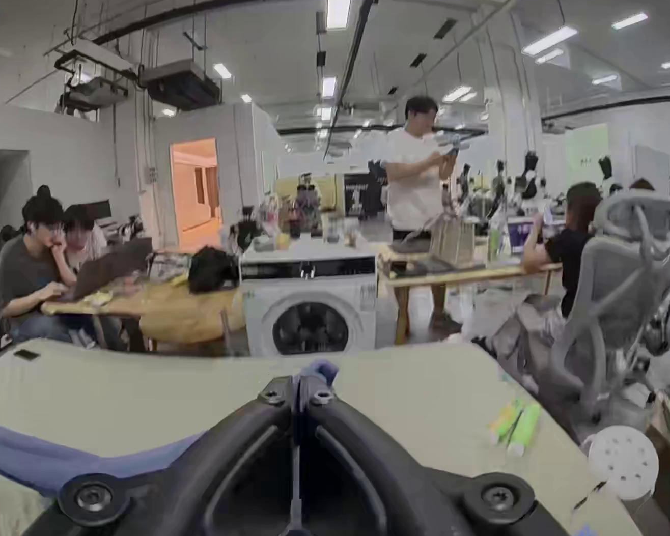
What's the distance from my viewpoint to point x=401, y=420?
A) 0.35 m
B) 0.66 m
B
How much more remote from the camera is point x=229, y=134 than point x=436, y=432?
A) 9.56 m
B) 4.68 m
B
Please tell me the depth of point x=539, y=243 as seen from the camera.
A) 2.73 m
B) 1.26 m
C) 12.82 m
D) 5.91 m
B
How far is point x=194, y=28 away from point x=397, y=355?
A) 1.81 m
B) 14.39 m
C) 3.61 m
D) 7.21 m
D
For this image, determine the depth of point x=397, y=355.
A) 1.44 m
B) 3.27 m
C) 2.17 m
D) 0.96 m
D
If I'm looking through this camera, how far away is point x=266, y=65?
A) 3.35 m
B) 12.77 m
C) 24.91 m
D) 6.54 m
D
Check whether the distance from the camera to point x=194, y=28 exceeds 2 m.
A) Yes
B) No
A
